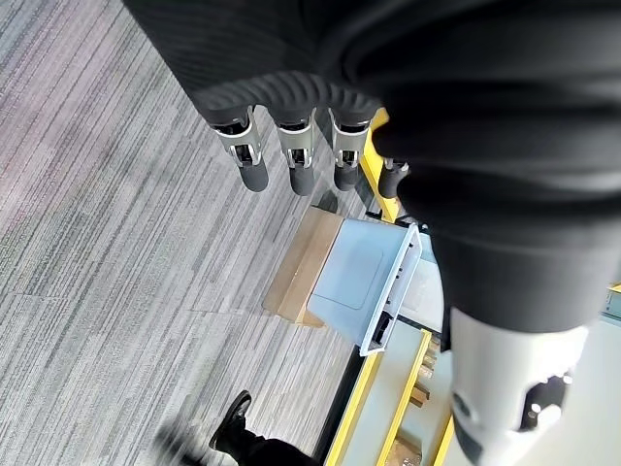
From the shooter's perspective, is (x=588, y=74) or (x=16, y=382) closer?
(x=588, y=74)

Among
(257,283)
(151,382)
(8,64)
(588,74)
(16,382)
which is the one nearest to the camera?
(588,74)

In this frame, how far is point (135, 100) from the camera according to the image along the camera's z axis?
54.7 centimetres

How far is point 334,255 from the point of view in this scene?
1058mm

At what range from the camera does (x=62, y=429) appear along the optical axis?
640 mm

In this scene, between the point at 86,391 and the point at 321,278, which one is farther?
the point at 321,278

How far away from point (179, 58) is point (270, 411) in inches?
60.53

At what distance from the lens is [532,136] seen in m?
0.043

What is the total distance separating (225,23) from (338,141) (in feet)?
0.317

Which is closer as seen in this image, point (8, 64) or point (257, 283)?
point (8, 64)

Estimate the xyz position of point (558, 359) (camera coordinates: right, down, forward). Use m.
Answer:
(0.048, 0.021, 0.060)

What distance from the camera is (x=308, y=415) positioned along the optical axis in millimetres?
1809

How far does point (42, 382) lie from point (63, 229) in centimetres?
30.3

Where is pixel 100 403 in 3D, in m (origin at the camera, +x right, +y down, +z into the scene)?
(-0.491, 0.346, 0.694)

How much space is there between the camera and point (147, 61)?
0.537 m

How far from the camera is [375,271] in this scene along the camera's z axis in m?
0.979

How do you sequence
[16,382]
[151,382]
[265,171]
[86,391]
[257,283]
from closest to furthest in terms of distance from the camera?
[265,171]
[16,382]
[86,391]
[151,382]
[257,283]

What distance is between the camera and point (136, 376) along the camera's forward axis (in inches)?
29.40

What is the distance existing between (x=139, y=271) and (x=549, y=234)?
2.479ft

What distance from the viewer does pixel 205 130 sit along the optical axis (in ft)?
2.219

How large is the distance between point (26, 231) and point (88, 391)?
0.375 meters

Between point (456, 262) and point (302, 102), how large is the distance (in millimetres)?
61

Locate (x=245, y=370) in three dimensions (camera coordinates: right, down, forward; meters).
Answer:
(-0.264, 0.439, 1.120)
